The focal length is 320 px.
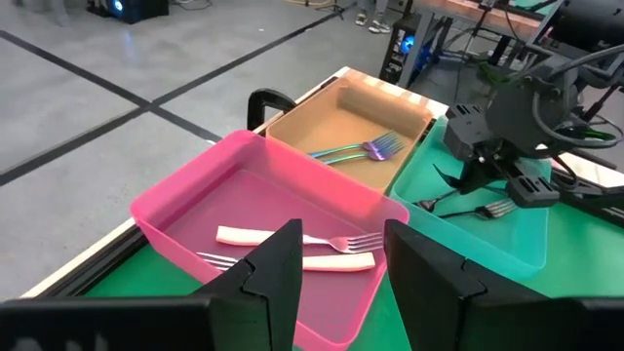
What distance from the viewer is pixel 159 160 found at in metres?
1.629

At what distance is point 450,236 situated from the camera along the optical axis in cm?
37.0

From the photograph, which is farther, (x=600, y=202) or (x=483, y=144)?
(x=600, y=202)

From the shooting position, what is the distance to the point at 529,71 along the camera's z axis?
28.6 cm

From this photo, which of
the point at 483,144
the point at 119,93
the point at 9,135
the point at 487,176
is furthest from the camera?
the point at 119,93

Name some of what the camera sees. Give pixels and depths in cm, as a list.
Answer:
- tan bin (293,125): 52.5 cm

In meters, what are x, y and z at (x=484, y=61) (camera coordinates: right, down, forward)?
(1.454, -1.005, 2.698)

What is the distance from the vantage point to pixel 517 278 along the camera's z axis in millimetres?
356

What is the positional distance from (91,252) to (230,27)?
311.8 centimetres

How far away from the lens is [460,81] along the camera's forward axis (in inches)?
103.59

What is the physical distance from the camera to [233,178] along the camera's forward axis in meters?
0.444

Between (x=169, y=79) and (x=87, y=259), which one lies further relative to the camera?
(x=169, y=79)

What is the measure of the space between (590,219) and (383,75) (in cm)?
230.4

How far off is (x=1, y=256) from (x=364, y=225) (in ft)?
4.746

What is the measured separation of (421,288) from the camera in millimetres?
77

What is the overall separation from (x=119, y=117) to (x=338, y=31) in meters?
2.411

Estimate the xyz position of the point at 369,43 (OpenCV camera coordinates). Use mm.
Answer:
(556, -1398, 3254)

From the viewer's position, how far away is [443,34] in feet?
8.014
